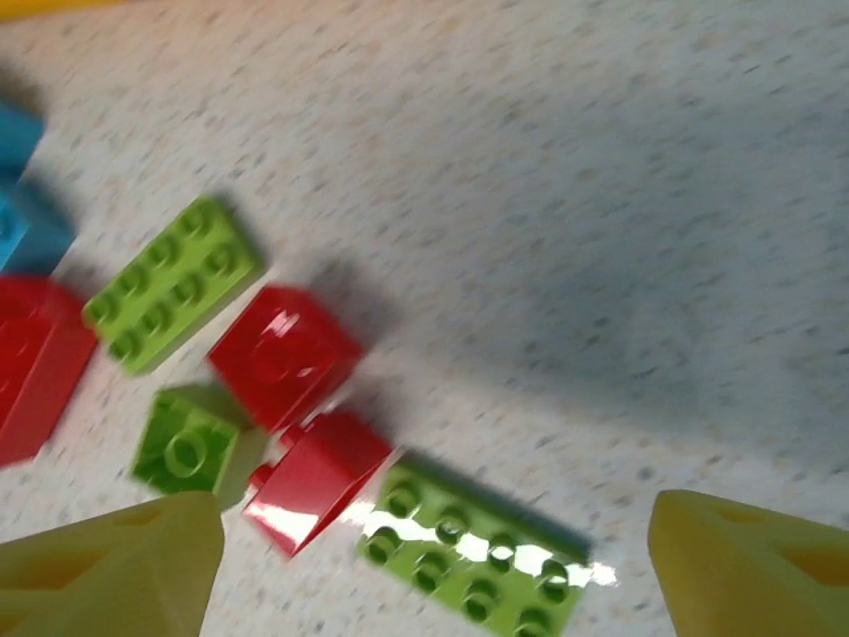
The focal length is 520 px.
> Counting items across the picture from one side, which side, right or left, should you count from for the lime eight-stud brick at pixel (471,558) to be counted after the small red brick at pixel (315,478)?
[A] left
[B] right
A
> In a mirror-image copy of this photo, is the lime eight-stud brick at pixel (471,558) to the right or left of the small red brick at pixel (315,478)?
[A] right
[B] left
B
